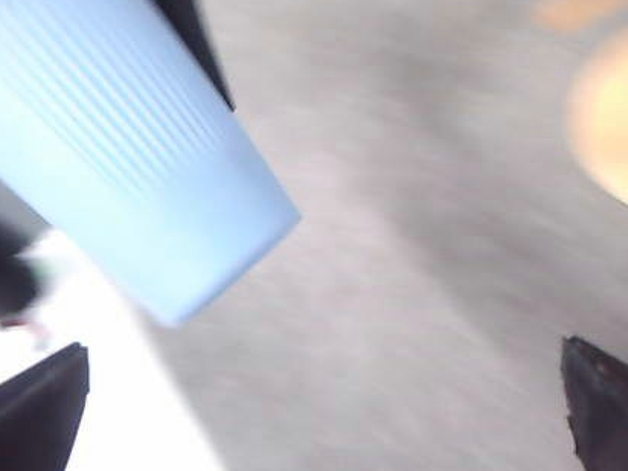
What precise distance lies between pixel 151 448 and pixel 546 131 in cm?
33.7

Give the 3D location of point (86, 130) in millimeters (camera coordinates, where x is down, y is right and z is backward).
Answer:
(-31, -66, -201)

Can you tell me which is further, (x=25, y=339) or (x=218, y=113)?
(x=25, y=339)

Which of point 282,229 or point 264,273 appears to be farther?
point 264,273

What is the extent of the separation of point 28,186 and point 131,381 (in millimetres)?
316

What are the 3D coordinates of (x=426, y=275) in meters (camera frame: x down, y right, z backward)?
(0.025, 0.072, -0.443)

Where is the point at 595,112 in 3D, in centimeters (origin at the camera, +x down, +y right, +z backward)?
(-7.9, 18.0, -43.7)

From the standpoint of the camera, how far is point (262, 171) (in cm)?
22.9

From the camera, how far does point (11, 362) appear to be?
1.856 ft

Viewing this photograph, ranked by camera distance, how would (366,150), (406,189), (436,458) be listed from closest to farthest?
(436,458) < (406,189) < (366,150)

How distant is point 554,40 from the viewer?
48.9 cm

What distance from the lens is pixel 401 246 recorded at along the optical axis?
0.46 meters

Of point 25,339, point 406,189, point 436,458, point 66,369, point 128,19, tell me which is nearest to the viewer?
point 66,369

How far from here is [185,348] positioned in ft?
1.63

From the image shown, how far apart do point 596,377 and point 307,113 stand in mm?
469

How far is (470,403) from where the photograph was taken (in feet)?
1.29

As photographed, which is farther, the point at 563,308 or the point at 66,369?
the point at 563,308

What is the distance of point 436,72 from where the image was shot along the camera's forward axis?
20.49 inches

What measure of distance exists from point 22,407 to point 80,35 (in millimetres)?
129

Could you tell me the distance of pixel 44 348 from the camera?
1.825 ft

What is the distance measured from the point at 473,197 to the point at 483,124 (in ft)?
0.20

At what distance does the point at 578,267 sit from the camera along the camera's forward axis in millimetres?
403

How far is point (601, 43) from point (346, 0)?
0.23 meters
